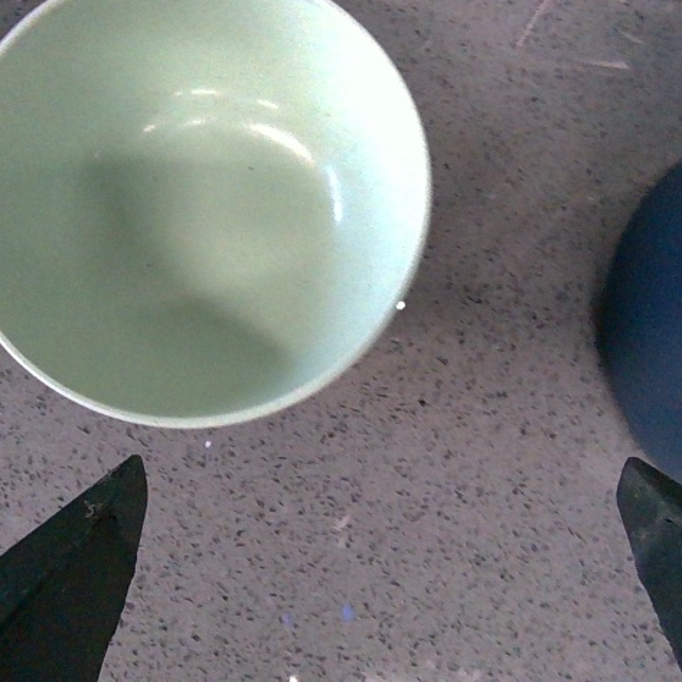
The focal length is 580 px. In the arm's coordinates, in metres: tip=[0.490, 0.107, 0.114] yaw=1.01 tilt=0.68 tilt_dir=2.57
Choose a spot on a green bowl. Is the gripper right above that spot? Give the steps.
Green bowl: pixel (188, 170)
Going straight down, the gripper lands at: (338, 452)
Offset right in the picture ≈ -0.057 m
Offset up in the picture ≈ 0.102 m
Picture right, in the arm's axes = (cos(yaw), sin(yaw)) = (cos(1.01), sin(1.01)) = (0.532, 0.847)
Picture up, in the arm's axes = (-sin(yaw), cos(yaw)) = (-0.847, 0.532)
Move = offset right × picture right + offset up × picture up = -0.057 × (0.532, 0.847) + 0.102 × (-0.847, 0.532) = (-0.117, 0.006) m
Target = tip + move = (0.490, 0.107) + (-0.117, 0.006) = (0.373, 0.113) m
Distance to move = √((-0.117)² + 0.006²) = 0.117 m
Lined up (within 0.02 m)? 0.117 ≥ 0.02, so no
